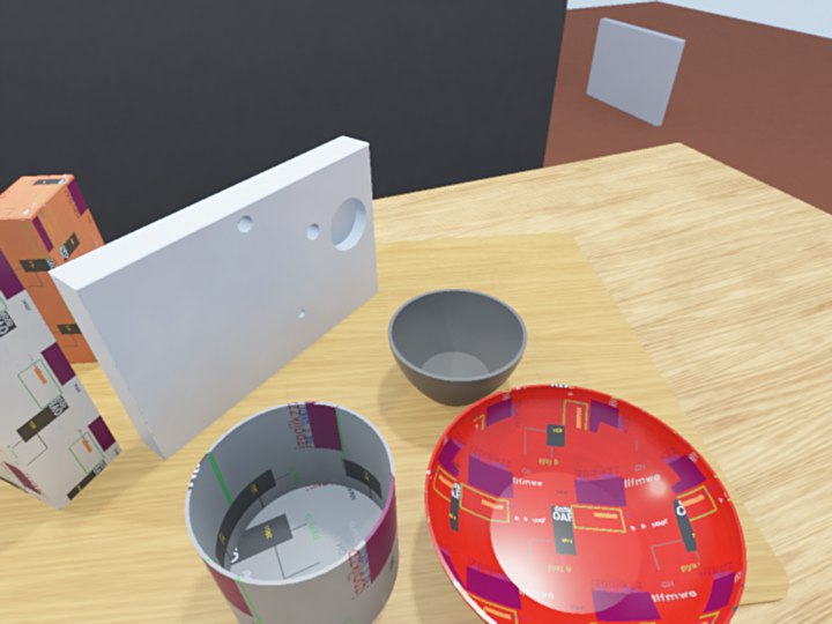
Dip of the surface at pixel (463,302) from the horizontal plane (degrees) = 77
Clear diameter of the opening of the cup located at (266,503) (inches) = 3.2
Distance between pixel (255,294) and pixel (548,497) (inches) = 8.1
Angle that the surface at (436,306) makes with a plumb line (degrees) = 16
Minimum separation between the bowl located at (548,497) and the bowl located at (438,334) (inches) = 0.3
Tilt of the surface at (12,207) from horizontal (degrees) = 0
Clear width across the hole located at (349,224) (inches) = 1.5
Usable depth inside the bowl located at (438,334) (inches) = 1.6
